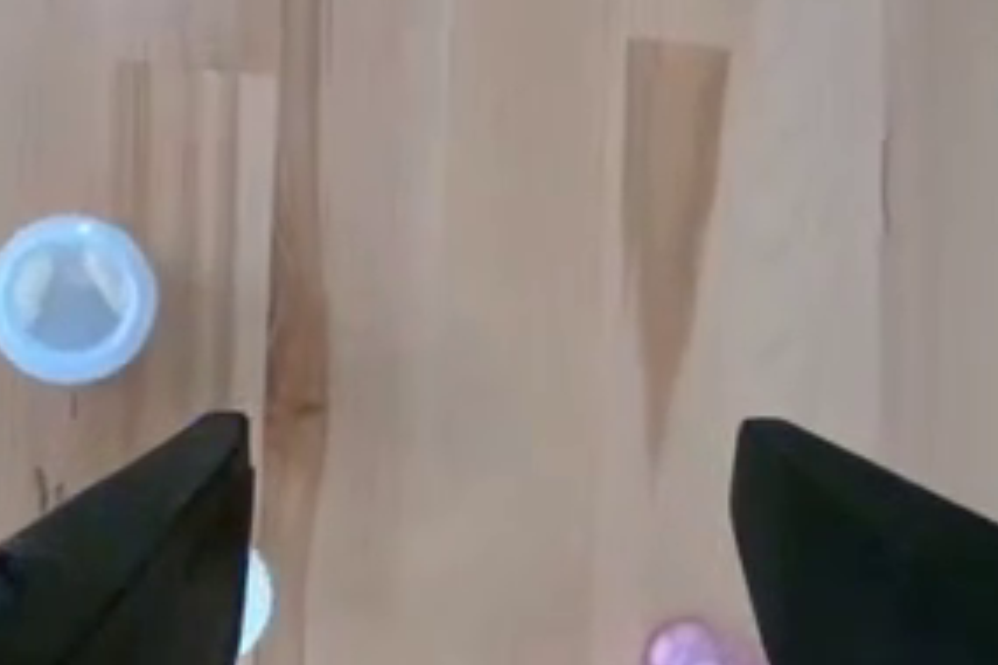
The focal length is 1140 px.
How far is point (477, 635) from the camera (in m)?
0.285
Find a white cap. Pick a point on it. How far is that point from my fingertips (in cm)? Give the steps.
Where the fingertips would meet: at (518, 474), depth ≈ 11.0 cm
White cap: at (68, 295), depth ≈ 20.7 cm
Forward = object depth - fingertip depth = 20.7 - 11.0 = 9.7 cm
Right of the fingertips ≈ -7.3 cm
Down from the fingertips ≈ -1.5 cm
Total distance = √(forward² + right² + down²) = √(9.7² + (-7.3)² + (-1.5)²) = 12.2 cm
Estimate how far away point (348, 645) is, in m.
0.276
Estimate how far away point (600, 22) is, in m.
0.302
